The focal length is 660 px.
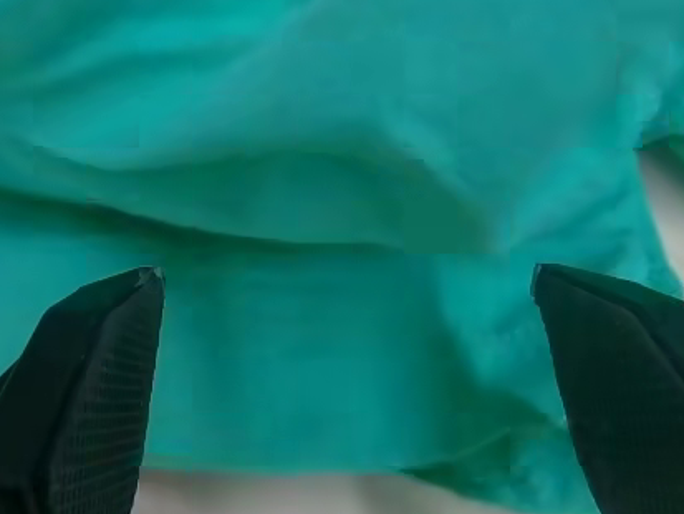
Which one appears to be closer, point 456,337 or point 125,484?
point 125,484

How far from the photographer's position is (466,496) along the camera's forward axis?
131 millimetres

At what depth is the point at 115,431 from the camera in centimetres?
7.7

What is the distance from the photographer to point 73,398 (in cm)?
6.5

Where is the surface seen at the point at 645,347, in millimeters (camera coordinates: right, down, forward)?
(35, 10, 77)

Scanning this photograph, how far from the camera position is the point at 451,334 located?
0.422ft

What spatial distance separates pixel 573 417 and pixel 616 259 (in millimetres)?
61

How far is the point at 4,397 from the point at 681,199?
0.168 m

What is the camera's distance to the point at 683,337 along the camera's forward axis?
0.249 ft

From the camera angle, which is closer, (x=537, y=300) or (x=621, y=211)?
(x=537, y=300)

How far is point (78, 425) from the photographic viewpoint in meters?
0.066

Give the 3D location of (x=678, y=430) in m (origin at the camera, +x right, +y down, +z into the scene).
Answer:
(0.035, 0.018, 0.071)

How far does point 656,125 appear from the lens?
0.581 feet

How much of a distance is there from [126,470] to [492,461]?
0.075 meters

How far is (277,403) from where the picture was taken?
126mm

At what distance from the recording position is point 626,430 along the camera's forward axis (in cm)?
8.0

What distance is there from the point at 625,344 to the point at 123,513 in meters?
0.065

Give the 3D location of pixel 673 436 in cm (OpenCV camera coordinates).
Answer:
(3.5, 1.9, 7.2)

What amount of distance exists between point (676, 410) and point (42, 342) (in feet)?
0.226
